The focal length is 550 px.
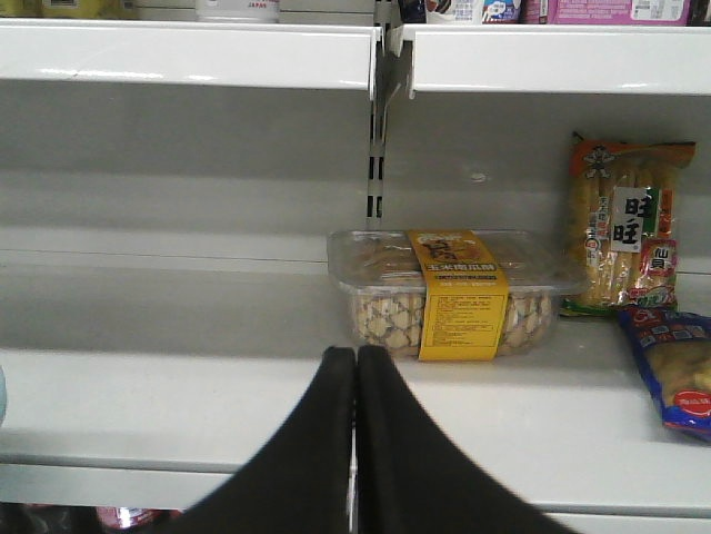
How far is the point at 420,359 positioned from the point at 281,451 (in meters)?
0.454

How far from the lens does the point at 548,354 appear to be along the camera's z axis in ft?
1.777

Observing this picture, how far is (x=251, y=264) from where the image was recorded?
2.333 ft

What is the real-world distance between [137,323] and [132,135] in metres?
0.229

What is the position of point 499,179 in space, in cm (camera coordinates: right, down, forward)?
(17.2, -8.4, 65.9)

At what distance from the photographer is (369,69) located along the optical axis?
0.934 ft

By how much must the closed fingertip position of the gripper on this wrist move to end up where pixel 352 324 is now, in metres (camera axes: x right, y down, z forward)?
(-0.003, 0.041, 0.402)

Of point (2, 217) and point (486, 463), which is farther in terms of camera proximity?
point (2, 217)

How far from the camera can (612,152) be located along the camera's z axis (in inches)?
23.70

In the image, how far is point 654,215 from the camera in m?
0.595

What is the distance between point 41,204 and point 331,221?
14.37 inches

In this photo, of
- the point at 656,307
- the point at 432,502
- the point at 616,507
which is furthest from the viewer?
the point at 656,307

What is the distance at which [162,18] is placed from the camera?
1.963ft

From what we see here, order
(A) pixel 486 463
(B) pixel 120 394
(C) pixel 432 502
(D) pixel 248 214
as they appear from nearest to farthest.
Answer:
(C) pixel 432 502, (A) pixel 486 463, (B) pixel 120 394, (D) pixel 248 214

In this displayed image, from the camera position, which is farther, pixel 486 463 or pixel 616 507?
pixel 486 463

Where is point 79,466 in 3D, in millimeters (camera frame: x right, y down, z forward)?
(-201, 158, 402)

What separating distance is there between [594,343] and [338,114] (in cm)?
37.3

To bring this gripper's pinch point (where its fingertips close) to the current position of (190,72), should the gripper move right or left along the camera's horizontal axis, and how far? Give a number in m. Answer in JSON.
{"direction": "left", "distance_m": 0.086}

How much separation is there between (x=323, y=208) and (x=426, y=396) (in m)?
0.292

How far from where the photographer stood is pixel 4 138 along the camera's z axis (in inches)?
26.23

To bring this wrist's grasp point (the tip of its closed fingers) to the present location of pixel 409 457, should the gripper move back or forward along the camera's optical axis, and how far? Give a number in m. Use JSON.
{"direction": "back", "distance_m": 0.045}

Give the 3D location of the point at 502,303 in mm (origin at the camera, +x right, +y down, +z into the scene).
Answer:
(129, 47, 484)

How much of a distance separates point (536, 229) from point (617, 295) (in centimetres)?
12.3

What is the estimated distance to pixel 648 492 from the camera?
0.377 m

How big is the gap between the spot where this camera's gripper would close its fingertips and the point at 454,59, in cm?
19.2

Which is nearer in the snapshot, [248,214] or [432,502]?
[432,502]

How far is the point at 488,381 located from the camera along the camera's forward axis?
19.55 inches
